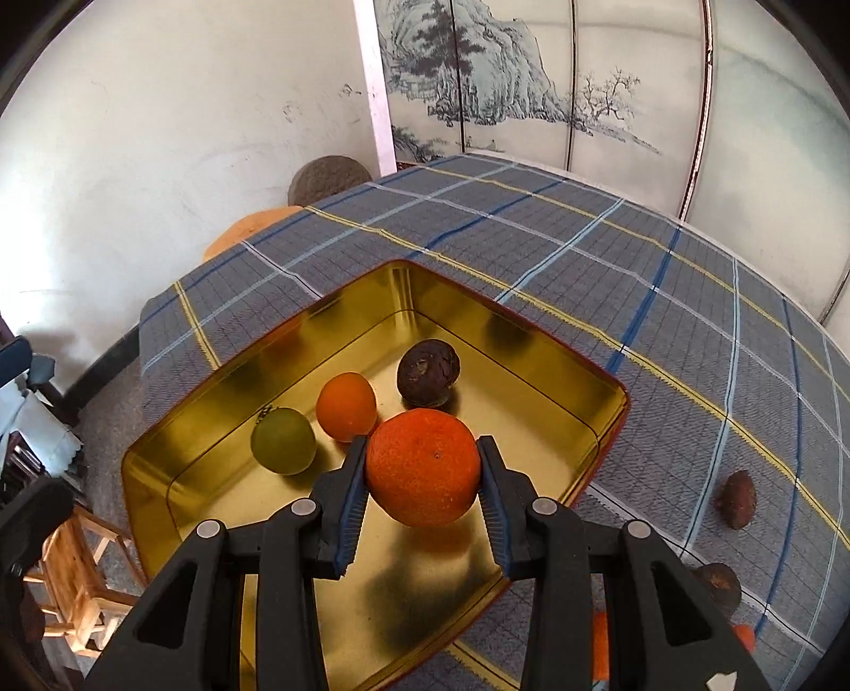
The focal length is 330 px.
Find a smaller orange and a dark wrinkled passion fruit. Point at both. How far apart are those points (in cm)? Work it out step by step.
Smaller orange: at (346, 407), depth ≈ 16.7 cm
Dark wrinkled passion fruit: at (428, 373), depth ≈ 18.0 cm
Gap in the image plane ≈ 4.6 cm
Depth gap = 18.0 − 16.7 = 1.3 cm
Total distance = √(gap in the image plane² + depth gap²) = √(4.6² + 1.3²) = 4.8 cm
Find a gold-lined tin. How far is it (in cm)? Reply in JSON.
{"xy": [585, 383], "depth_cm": 15.5}
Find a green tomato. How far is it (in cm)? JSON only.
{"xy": [283, 440], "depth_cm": 15.4}
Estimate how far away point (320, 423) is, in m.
0.174
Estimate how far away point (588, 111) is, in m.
0.693
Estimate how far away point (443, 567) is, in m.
0.135
